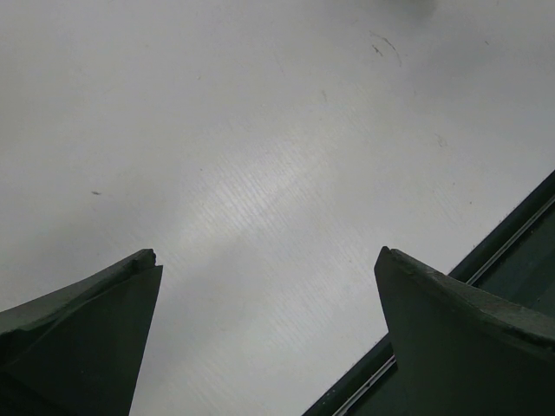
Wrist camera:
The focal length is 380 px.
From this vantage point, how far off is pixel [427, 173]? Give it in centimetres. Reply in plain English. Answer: Depth: 39.4 cm.
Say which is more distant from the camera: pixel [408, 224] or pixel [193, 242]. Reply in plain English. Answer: The farther one is pixel [408, 224].
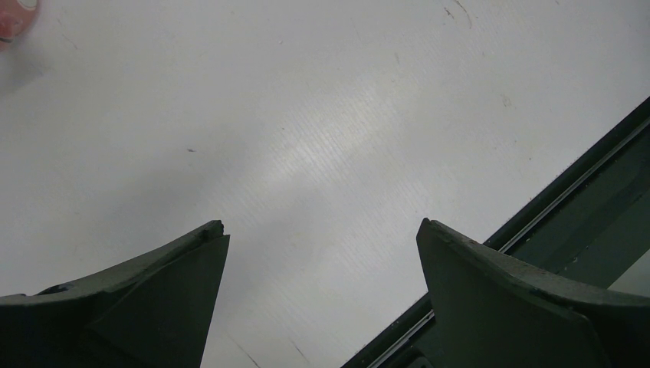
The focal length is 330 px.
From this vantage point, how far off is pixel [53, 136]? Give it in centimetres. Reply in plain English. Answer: Depth: 28.8 cm.
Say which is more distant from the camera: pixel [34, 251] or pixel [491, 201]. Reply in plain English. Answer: The farther one is pixel [491, 201].
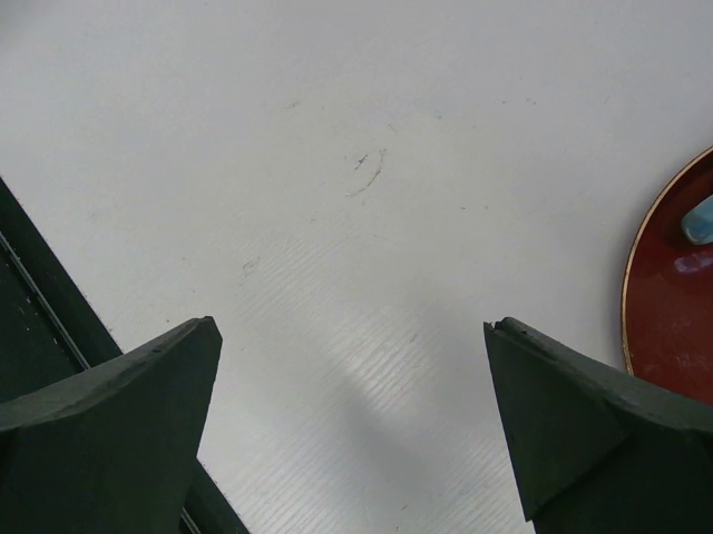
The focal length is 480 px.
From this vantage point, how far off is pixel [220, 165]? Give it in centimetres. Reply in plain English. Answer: Depth: 38.8 cm.
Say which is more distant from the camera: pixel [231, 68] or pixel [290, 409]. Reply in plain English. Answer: The farther one is pixel [231, 68].
